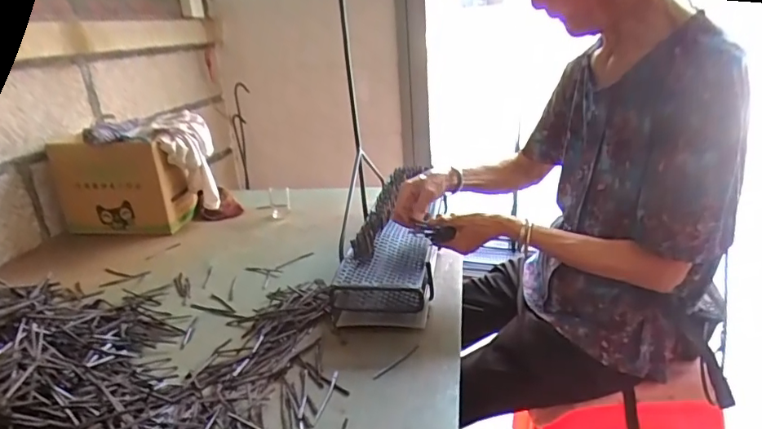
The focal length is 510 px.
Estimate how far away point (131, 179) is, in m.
1.292
